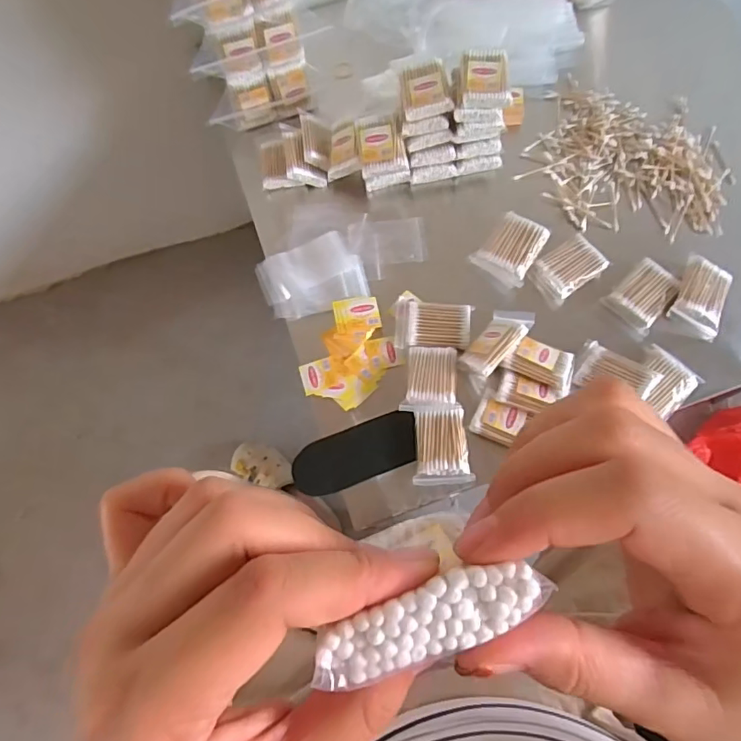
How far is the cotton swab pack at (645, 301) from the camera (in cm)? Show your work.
Opposite edges: (665, 269), (622, 320)
Real size ≈ 8.0 cm
Size in pixels = √((665 − 622)² + (320 − 269)²) = 67 px
Focal length ≈ 520 px
Distance = focal length × real size / size in pixels = 520 × 8.0 / 67 = 62.1 cm
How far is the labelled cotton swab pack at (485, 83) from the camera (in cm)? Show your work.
Opposite edges: (486, 50), (486, 108)
Real size ≈ 6.9 cm
Size in pixels = 108 − 50 = 58 px
Distance = focal length × real size / size in pixels = 520 × 6.9 / 58 = 61.9 cm
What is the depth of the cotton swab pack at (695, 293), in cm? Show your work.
Opposite edges: (718, 266), (692, 332)
Real size ≈ 8.4 cm
Size in pixels = √((718 − 692)² + (332 − 266)²) = 71 px
Distance = focal length × real size / size in pixels = 520 × 8.4 / 71 = 61.5 cm
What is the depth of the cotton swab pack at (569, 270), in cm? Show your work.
Opposite edges: (538, 290), (595, 247)
Real size ≈ 8.9 cm
Size in pixels = √((595 − 538)² + (290 − 247)²) = 71 px
Distance = focal length × real size / size in pixels = 520 × 8.9 / 71 = 65.2 cm
